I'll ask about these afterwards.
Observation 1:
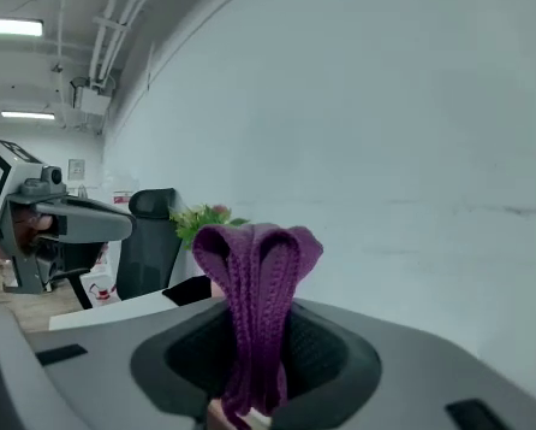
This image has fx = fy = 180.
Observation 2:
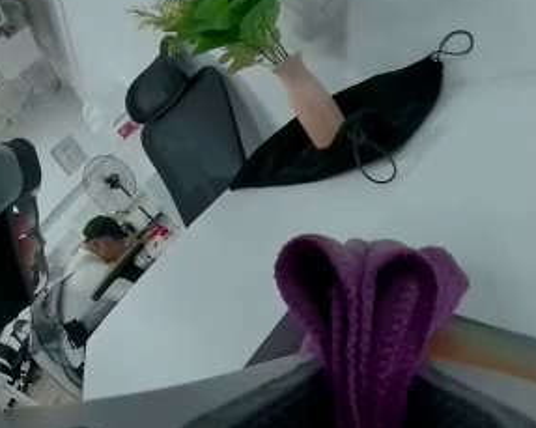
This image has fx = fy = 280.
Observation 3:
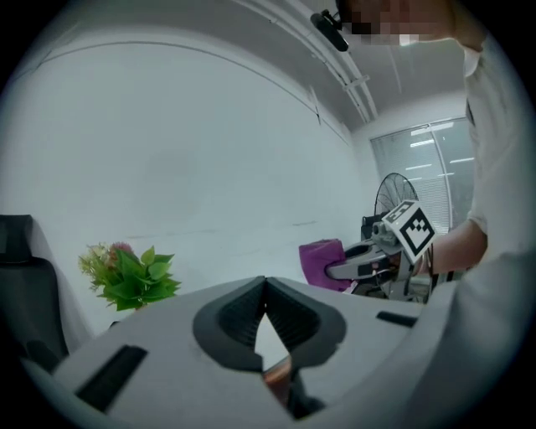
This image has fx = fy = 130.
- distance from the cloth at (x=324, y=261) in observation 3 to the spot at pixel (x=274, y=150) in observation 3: 64 centimetres
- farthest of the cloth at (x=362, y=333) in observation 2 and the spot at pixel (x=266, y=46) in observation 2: the spot at pixel (x=266, y=46) in observation 2
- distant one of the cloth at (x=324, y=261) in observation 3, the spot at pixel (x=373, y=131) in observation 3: the spot at pixel (x=373, y=131) in observation 3
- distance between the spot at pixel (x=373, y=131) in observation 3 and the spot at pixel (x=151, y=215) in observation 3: 295 centimetres
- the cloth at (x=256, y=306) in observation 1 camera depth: 8 centimetres
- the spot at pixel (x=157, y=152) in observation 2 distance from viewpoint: 105 centimetres
